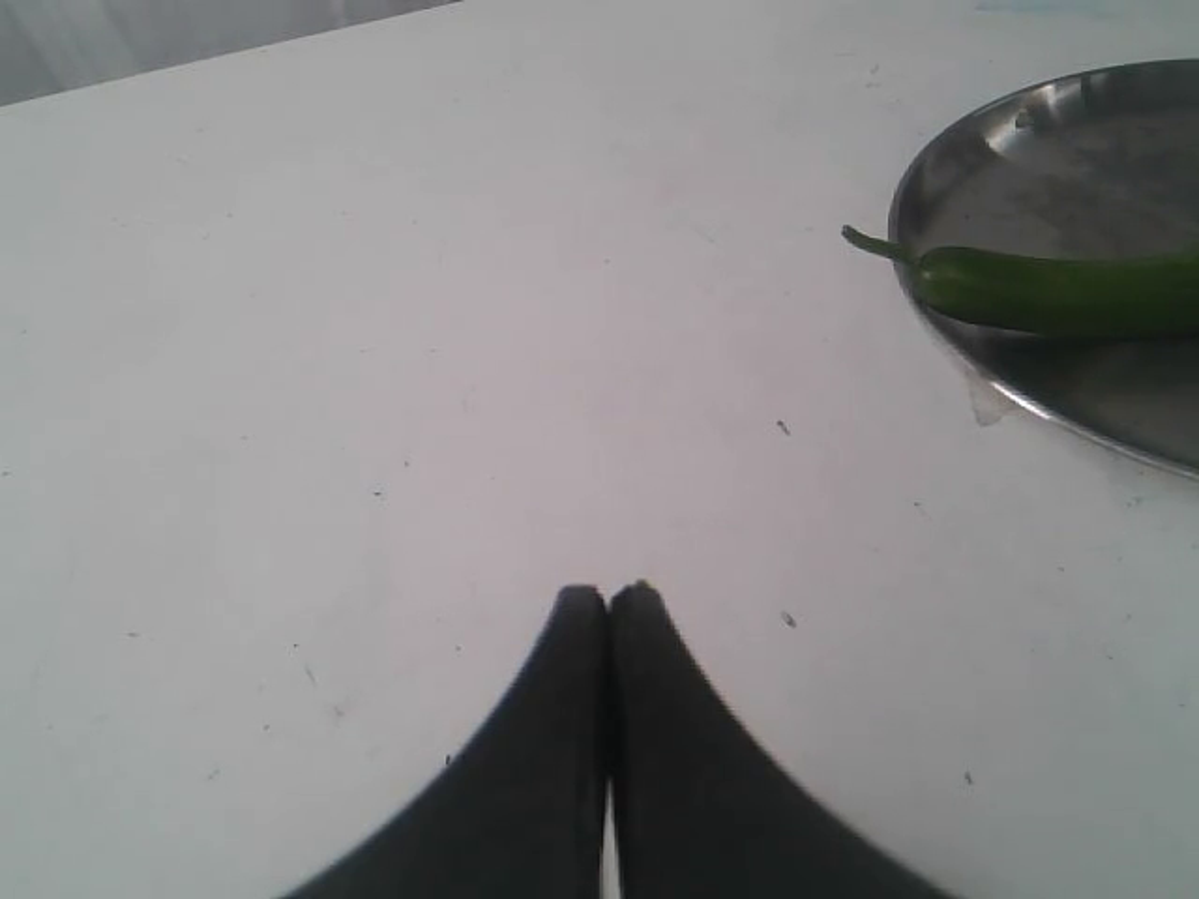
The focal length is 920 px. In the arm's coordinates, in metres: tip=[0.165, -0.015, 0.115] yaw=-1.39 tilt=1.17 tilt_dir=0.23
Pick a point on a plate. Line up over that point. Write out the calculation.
Plate: at (1076, 167)
Spot straight below the gripper: below the picture
Error right in the picture ≈ 0.189 m
Error up in the picture ≈ 0.288 m
Picture right, in the arm's axes = (cos(yaw), sin(yaw)) = (cos(-1.39), sin(-1.39)) = (0.180, -0.984)
Picture up, in the arm's axes = (-sin(yaw), cos(yaw)) = (0.984, 0.180)
Move = error right × picture right + error up × picture up = 0.189 × (0.180, -0.984) + 0.288 × (0.984, 0.180) = (0.317, -0.134) m
Target = tip + move = (0.165, -0.015) + (0.317, -0.134) = (0.482, -0.149) m
Distance to move = √(0.317² + (-0.134)²) = 0.344 m
Lined up already (within 0.02 m)? 0.344 ≥ 0.02, so no
